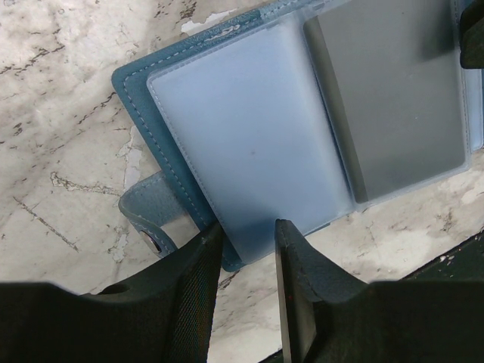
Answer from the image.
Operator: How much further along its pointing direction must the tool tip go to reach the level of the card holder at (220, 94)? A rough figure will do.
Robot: roughly 2 centimeters
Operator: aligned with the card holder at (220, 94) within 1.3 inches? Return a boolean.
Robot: false
